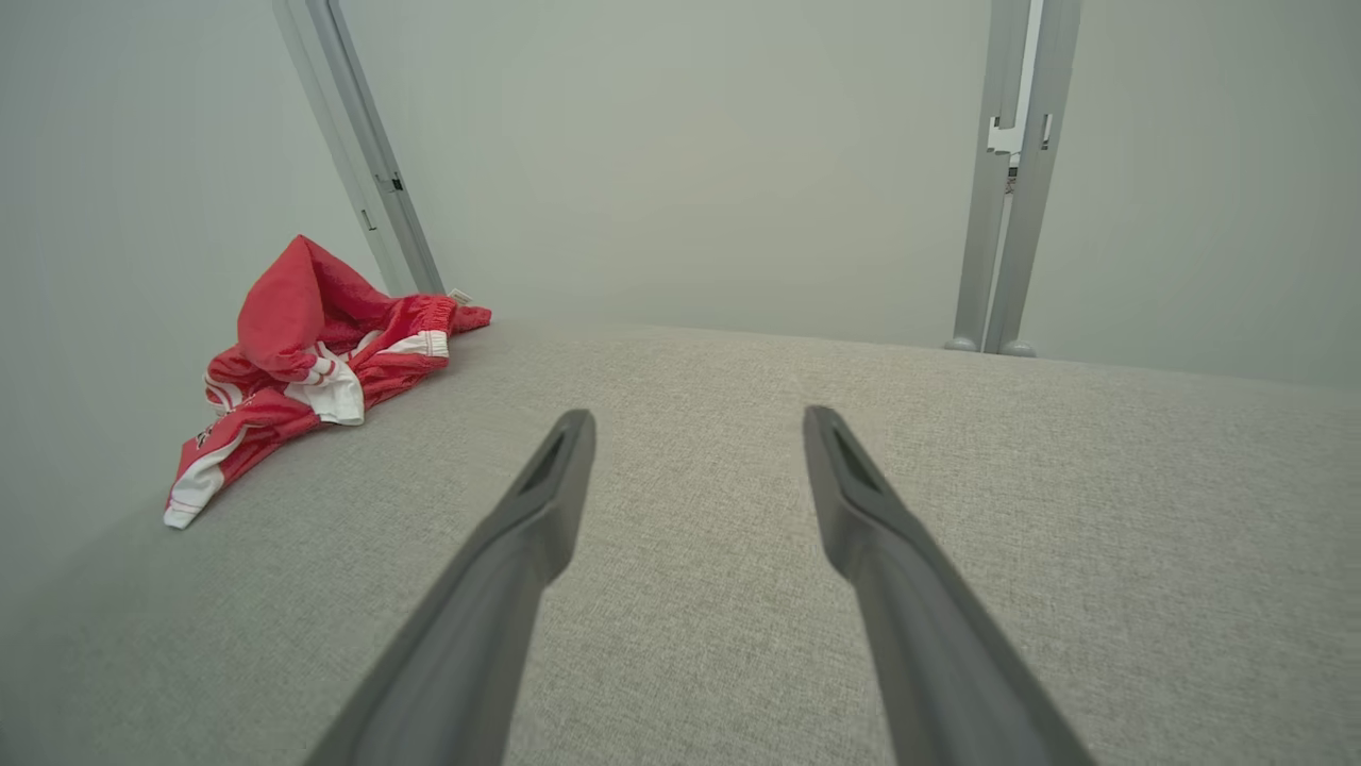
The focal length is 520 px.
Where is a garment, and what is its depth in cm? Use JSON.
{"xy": [295, 381], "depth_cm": 40.9}
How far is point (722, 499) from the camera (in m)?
0.29
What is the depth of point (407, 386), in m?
0.47
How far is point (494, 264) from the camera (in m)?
0.98
